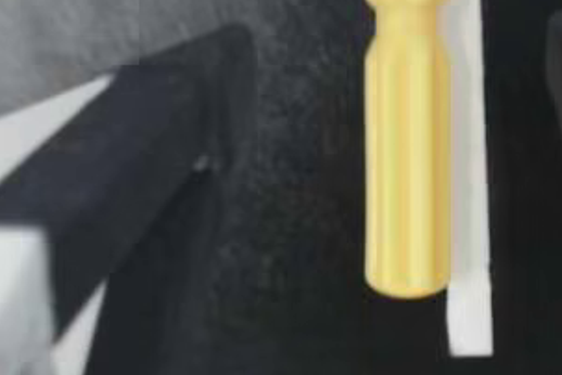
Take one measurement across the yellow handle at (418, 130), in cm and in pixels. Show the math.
Real size ≈ 1.7 cm
Edges: (367, 131), (450, 130)
Size in pixels = sqrt((450 - 367)^2 + (131 - 130)^2) = 83 px
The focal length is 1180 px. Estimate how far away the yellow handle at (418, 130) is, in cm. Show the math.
Distance from the camera = focal length * real size / size in pixels = 1180 * 1.7 / 83 = 24.2 cm
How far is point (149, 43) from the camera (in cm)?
25.5
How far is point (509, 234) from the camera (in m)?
0.252
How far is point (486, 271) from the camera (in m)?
0.253
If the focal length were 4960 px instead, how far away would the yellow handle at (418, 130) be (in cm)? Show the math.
Distance from the camera = focal length * real size / size in pixels = 4960 * 1.7 / 83 = 101.6 cm
